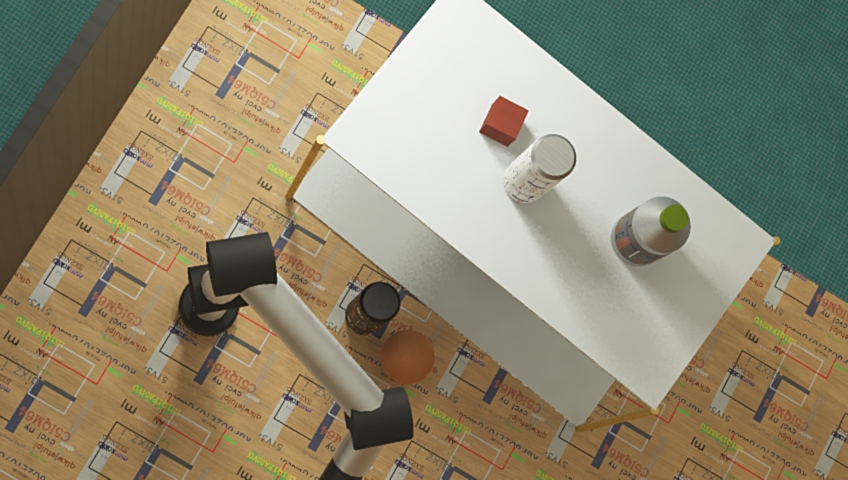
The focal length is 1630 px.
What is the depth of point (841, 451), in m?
2.302
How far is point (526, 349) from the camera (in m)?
2.233
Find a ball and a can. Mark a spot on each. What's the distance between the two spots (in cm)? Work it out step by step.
Ball: pixel (407, 356), depth: about 213.1 cm
Can: pixel (372, 308), depth: about 206.9 cm
Offset across the image: about 7.9 cm
Depth offset = 213.1 - 206.9 = 6.2 cm
Total distance = sqrt(offset across the image^2 + depth offset^2) = sqrt(7.9^2 + 6.2^2) = 10.0 cm
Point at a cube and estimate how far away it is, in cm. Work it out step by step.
Location: (503, 121)
Edge pixels: (495, 139), (513, 102)
Span in pixels = sqrt((513 - 495)^2 + (139 - 102)^2) = 41 px
Real span: about 4.8 cm
Depth = focal length * real span / span in pixels = 1630 * 4.8 / 41 = 190.8 cm
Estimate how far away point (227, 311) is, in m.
2.132
